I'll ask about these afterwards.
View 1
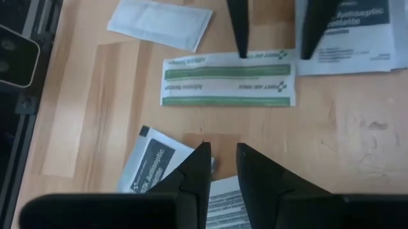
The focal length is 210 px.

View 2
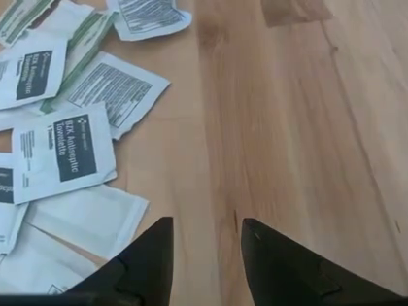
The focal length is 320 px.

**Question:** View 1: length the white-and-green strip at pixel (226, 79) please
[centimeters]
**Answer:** 8.9

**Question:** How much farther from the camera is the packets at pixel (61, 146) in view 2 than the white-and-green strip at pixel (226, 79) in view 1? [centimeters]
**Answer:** 4.0

